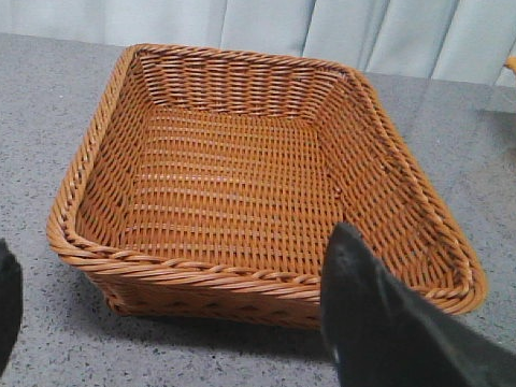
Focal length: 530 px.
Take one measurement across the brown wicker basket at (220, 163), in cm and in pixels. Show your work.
Actual span ≈ 24.2 cm
Edges: (67, 173), (442, 201)
Span in pixels = √((442 - 67)² + (201 - 173)²) = 376 px
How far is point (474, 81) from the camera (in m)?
0.754
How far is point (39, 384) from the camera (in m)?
0.277
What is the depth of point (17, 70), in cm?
61.9
